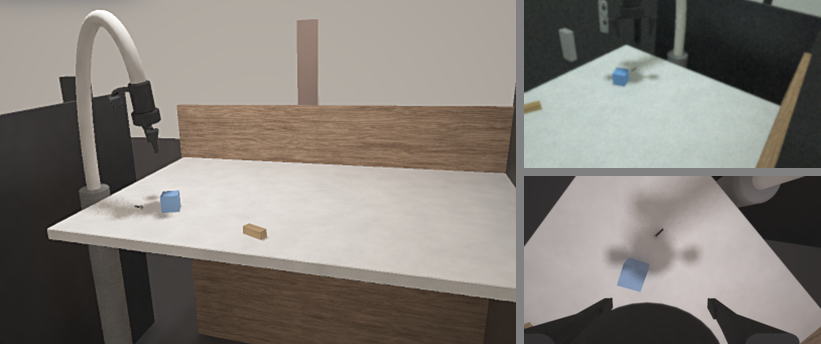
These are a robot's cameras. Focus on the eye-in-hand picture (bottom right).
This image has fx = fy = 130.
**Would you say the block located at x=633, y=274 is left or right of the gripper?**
left

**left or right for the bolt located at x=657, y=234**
left

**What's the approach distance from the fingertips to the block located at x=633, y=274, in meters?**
around 0.12 m

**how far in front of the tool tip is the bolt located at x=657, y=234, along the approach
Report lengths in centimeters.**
around 15 cm

